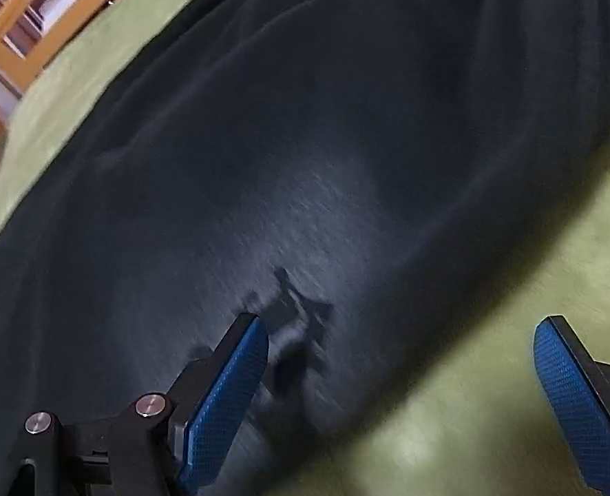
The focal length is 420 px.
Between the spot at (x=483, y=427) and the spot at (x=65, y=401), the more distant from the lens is the spot at (x=65, y=401).
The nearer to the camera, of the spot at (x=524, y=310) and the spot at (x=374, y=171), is the spot at (x=524, y=310).
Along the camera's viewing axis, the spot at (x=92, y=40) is seventy-six centimetres out.
